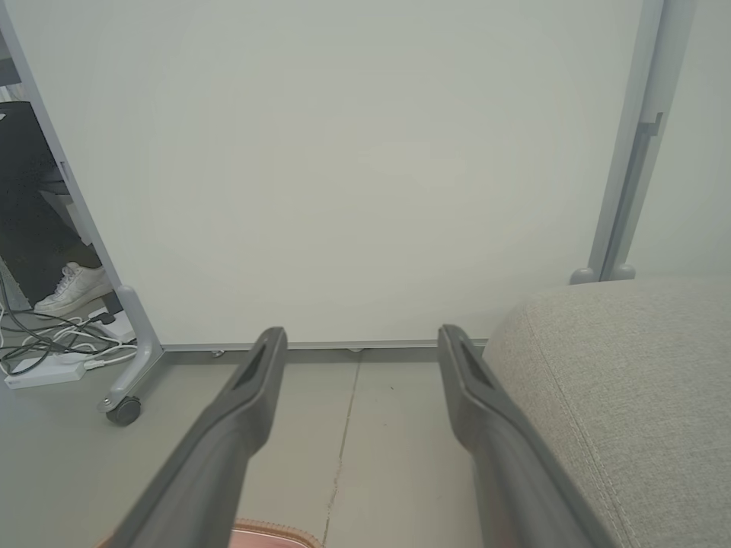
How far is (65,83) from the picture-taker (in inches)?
25.01

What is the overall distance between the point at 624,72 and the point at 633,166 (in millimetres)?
150

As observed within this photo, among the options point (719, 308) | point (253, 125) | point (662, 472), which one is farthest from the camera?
point (253, 125)

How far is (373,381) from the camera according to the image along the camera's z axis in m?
0.840

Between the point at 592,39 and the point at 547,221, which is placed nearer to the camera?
the point at 592,39

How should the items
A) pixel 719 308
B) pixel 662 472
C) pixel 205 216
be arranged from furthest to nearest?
pixel 205 216 > pixel 719 308 > pixel 662 472

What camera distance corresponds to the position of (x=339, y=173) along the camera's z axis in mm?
680

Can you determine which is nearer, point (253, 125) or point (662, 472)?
point (662, 472)

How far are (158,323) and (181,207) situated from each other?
1.017 feet

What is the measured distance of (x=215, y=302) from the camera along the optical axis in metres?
0.824

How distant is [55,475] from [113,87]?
2.381 feet

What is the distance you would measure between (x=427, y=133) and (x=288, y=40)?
0.256 metres

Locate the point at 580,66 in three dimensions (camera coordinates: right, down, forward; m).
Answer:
(0.323, -0.312, 0.585)

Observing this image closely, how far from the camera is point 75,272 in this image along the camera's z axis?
1276mm

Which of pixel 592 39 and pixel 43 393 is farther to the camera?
pixel 43 393

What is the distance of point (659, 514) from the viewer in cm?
21.3

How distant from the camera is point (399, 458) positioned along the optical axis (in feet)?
2.141

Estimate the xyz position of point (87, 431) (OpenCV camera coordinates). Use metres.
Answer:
(-0.605, 0.342, 0.761)

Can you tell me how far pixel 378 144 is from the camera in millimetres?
654

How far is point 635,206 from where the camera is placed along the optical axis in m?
0.675

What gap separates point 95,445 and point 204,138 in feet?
2.150

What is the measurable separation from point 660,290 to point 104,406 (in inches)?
38.16

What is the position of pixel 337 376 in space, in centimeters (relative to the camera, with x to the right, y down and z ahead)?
(-6.6, 24.2, 86.4)
